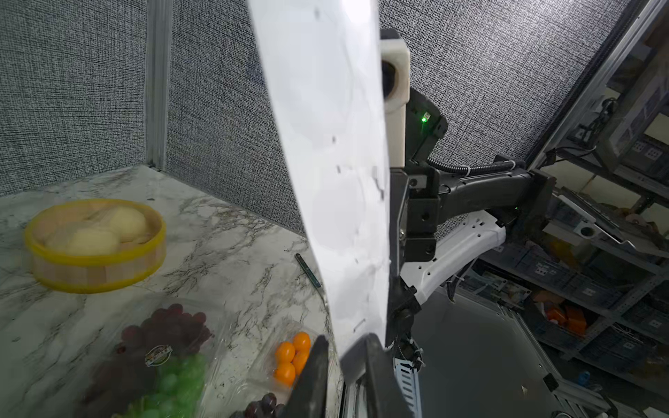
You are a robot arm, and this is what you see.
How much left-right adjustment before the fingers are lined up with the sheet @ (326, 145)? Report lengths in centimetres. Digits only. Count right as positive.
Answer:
-0.4
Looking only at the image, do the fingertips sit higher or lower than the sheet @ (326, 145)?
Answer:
lower
